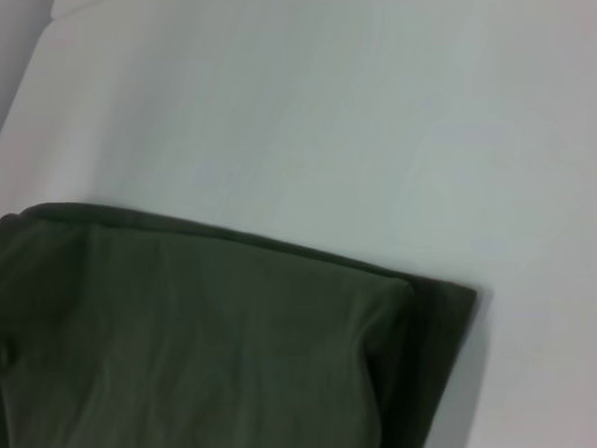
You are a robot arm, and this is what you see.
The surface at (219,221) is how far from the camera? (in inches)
19.1 in

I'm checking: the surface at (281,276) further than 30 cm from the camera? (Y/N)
Y

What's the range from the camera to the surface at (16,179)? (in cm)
81.4 cm

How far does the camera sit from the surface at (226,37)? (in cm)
57.3 cm

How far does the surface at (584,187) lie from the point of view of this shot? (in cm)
30.2 cm

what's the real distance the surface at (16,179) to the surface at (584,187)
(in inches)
26.9 in

